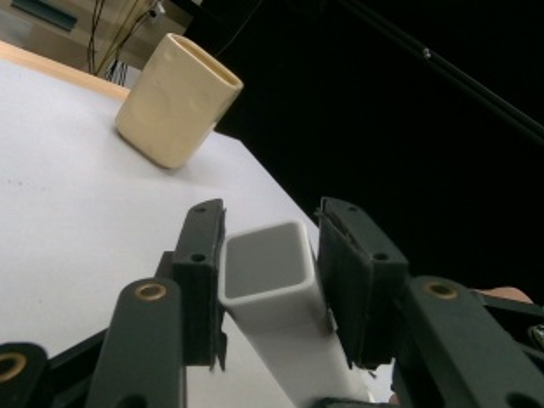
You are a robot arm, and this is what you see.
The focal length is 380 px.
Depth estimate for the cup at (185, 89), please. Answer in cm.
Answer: I'd estimate 34.8 centimetres.
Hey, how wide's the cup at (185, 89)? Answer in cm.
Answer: I'd say 8.1 centimetres.
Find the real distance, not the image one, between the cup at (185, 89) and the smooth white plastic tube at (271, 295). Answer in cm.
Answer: I'd say 30.0 centimetres.
